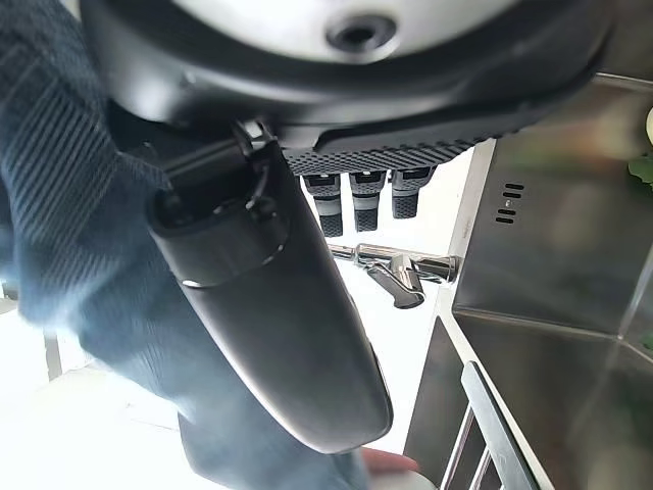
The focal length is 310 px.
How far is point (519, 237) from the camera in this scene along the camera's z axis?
0.345m

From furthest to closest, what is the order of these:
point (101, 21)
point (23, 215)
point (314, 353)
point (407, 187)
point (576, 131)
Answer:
point (576, 131) → point (407, 187) → point (23, 215) → point (314, 353) → point (101, 21)

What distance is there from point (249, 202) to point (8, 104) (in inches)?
3.03

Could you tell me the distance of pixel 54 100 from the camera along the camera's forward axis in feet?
0.269

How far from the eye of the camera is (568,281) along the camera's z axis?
0.345 m

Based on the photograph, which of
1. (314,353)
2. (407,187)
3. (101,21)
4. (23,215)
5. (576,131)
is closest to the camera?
(101,21)

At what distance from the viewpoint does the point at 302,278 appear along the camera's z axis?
60 millimetres

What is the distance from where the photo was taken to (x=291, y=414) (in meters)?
0.076

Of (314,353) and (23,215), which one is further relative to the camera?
(23,215)

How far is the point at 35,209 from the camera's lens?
3.48 inches

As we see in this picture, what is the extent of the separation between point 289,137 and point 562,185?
370 mm

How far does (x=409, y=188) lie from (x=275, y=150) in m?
0.103

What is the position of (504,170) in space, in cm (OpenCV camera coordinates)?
(19.2, -9.0, 33.0)

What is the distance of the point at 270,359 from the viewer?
0.067 metres

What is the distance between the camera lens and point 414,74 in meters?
0.046

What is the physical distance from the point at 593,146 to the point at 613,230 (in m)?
0.092

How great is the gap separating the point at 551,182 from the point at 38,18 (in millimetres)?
397

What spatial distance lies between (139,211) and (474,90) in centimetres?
9.6

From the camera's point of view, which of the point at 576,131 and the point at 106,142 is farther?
the point at 576,131

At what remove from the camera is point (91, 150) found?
9.0 centimetres

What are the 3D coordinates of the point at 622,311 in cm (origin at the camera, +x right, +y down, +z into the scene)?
(33.4, 6.4, 34.1)

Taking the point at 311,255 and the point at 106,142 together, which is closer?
the point at 311,255

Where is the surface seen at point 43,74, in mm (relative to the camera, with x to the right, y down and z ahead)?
(-73, -47, 78)
